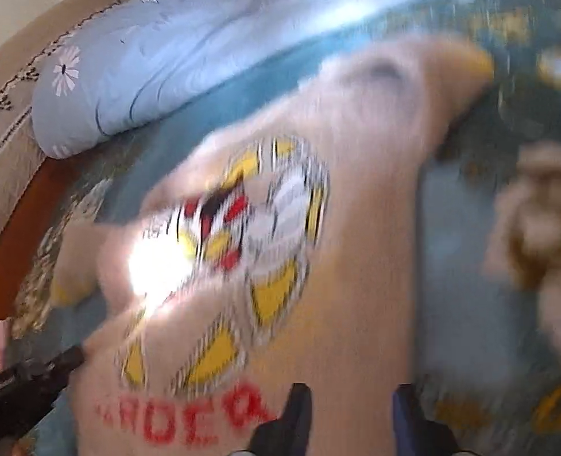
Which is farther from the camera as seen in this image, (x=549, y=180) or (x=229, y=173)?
(x=229, y=173)

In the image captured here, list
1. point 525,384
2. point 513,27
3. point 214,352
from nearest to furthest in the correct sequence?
point 525,384 → point 214,352 → point 513,27

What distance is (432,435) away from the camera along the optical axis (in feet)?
0.26

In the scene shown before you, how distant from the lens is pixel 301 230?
0.24m

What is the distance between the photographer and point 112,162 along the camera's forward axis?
2.651 feet

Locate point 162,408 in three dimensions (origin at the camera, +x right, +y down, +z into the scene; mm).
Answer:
(-88, 119, 215)

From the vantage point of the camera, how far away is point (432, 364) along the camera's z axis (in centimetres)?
15.6

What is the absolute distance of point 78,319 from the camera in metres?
0.44

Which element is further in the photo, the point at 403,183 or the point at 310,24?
the point at 310,24

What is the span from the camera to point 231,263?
10.27 inches

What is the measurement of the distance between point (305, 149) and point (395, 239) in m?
0.12

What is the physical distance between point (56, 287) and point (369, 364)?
44.6cm

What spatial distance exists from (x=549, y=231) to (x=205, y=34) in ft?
2.52

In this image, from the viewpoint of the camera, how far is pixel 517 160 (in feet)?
0.66

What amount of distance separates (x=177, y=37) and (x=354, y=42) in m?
0.47

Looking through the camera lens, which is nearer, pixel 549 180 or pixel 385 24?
pixel 549 180

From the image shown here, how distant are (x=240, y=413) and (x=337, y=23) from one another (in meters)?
0.58

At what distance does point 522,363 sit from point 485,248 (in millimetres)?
71

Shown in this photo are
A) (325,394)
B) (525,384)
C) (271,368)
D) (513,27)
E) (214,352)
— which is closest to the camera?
(525,384)

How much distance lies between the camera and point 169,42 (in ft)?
2.38

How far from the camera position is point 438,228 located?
20.2cm

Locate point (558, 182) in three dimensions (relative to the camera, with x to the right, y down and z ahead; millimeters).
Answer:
(171, -39, 172)

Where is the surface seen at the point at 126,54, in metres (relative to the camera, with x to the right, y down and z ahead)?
(-0.396, -0.442, 0.746)
